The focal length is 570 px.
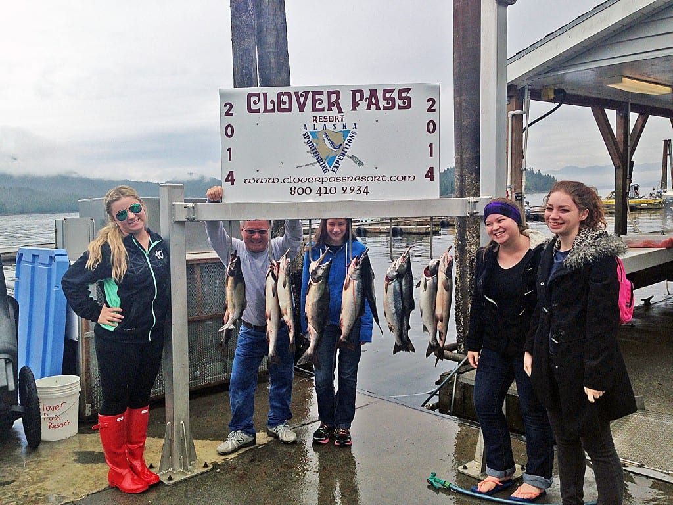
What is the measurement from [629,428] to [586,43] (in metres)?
4.33

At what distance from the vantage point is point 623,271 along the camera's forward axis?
2703 millimetres

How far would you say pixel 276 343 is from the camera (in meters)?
3.82

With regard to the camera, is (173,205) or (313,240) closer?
(173,205)

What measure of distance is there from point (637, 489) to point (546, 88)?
5.74 m

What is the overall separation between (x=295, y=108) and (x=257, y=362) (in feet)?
6.05

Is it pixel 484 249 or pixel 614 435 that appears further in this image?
pixel 614 435

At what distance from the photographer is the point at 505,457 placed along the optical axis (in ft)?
11.2

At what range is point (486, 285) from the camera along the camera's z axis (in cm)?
323

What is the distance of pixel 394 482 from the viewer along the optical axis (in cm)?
352

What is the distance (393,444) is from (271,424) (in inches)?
36.3

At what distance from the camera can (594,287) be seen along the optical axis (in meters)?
2.61

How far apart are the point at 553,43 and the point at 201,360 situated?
5.30 m

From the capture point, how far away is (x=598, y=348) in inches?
102

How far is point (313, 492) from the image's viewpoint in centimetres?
343

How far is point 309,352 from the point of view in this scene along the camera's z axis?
145 inches

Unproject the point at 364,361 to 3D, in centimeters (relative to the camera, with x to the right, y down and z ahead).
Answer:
(35, 138, 718)

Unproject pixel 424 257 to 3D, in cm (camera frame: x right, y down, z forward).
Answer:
(257, 14, 1648)

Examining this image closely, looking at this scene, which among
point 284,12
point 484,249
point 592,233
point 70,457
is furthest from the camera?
point 284,12

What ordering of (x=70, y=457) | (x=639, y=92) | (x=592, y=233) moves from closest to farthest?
1. (x=592, y=233)
2. (x=70, y=457)
3. (x=639, y=92)

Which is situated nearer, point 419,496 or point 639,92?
point 419,496

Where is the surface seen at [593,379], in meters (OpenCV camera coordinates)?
(1.18, 0.58, 2.59)

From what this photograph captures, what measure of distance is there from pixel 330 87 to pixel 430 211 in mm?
1001
